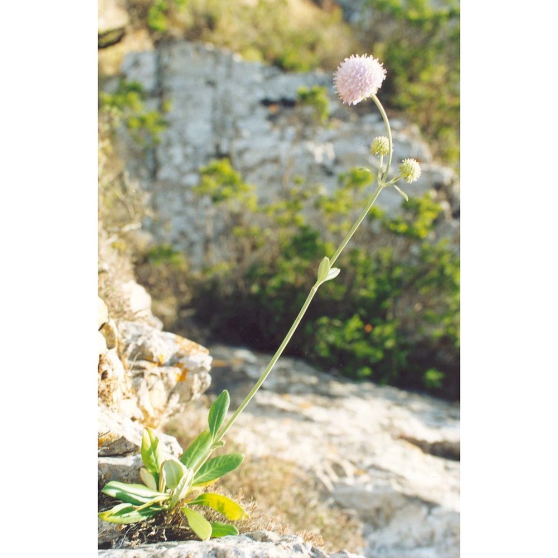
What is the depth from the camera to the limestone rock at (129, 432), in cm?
67.7
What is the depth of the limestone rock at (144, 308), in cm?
90.1
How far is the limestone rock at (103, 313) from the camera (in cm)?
74.1
